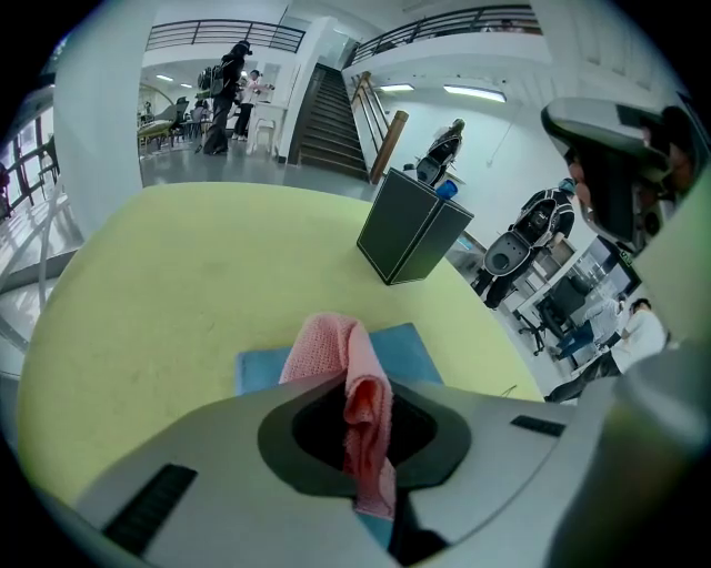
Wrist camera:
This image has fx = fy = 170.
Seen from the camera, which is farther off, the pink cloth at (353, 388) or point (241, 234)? point (241, 234)
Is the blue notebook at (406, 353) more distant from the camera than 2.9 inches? yes
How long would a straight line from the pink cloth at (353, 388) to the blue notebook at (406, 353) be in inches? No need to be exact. 3 inches
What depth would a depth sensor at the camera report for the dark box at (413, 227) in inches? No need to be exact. 6 inches
